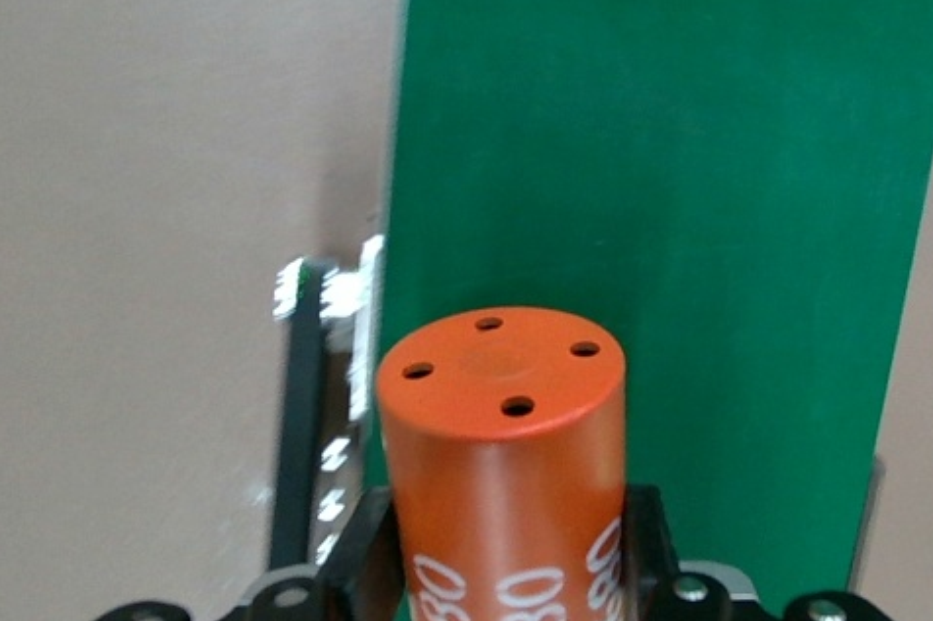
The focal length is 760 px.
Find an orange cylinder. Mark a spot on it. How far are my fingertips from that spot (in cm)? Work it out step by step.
Where the fingertips would meet: pixel (513, 526), depth: about 16.4 cm
Orange cylinder: pixel (500, 398), depth: about 12.6 cm
Forward = object depth - fingertip depth = 12.6 - 16.4 = -3.8 cm
Right of the fingertips: about 0.0 cm
Down from the fingertips: about -3.6 cm
Total distance = sqrt(forward^2 + right^2 + down^2) = sqrt((-3.8)^2 + 0.0^2 + (-3.6)^2) = 5.2 cm
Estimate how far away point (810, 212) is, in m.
0.21
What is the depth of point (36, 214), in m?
0.24
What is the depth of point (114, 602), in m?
0.26
